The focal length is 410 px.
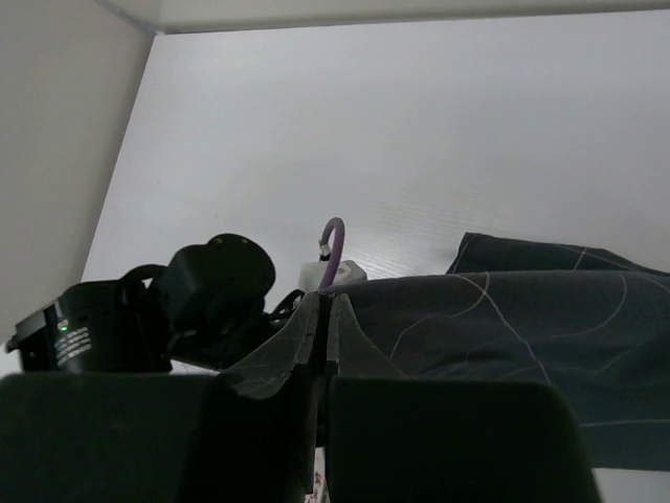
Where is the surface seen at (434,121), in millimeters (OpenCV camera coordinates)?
(105, -148, 476)

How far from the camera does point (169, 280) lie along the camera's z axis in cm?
29.2

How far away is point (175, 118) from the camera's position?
729 mm

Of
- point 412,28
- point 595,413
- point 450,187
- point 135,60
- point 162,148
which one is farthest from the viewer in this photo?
point 135,60

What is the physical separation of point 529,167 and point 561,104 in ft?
0.230

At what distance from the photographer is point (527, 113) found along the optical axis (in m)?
0.427

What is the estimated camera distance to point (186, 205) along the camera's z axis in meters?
0.679

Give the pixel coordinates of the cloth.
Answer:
[503,324]

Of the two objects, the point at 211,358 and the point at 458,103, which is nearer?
the point at 211,358

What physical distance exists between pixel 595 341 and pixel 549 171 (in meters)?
0.167

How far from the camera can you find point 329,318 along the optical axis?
0.116 metres

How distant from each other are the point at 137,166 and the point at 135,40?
263mm

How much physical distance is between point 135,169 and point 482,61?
2.081 ft

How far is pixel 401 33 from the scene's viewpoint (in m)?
0.516

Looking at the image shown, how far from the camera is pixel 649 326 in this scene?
1.104 feet

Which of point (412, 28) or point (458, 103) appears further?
point (412, 28)

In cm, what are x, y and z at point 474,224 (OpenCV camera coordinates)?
(13.9, -2.5, 43.6)

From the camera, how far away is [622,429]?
34.3 cm
